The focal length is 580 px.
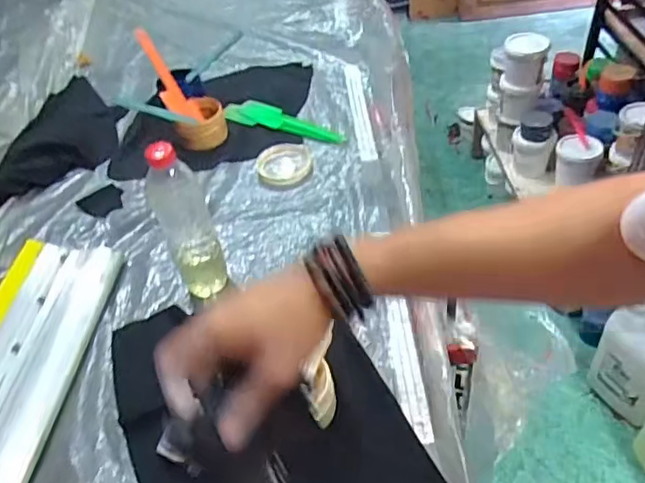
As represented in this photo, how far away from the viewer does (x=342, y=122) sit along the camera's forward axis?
1.085 m

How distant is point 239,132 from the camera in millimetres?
1092

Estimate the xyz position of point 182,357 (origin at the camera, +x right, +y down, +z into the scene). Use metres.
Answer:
(-0.095, 0.079, 0.397)

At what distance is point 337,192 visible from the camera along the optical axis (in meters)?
0.939

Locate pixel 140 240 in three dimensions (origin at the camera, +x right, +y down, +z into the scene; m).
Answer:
(-0.282, -0.002, 0.899)

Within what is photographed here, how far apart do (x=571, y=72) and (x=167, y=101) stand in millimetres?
1561

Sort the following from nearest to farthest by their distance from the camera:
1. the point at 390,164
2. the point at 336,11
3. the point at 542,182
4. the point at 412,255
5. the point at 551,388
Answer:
the point at 412,255, the point at 390,164, the point at 336,11, the point at 551,388, the point at 542,182

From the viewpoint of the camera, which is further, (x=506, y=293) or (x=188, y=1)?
(x=188, y=1)

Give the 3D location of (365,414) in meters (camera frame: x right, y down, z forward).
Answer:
(0.046, 0.186, 0.625)

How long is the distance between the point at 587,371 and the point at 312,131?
3.327ft

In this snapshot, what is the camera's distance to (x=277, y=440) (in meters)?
0.604

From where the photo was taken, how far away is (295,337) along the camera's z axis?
38.5cm

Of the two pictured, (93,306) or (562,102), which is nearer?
(93,306)

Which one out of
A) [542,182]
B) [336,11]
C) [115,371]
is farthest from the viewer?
[542,182]

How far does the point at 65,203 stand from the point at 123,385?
40.7 cm

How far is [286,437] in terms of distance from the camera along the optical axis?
1.988ft

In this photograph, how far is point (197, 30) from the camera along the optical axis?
146.2cm

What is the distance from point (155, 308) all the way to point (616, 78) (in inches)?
62.44

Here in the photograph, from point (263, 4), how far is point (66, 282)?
1011 millimetres

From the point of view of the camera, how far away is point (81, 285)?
0.806 m

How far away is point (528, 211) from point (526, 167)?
1544mm

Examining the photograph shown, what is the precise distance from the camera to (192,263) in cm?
77.9

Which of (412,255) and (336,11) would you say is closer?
(412,255)
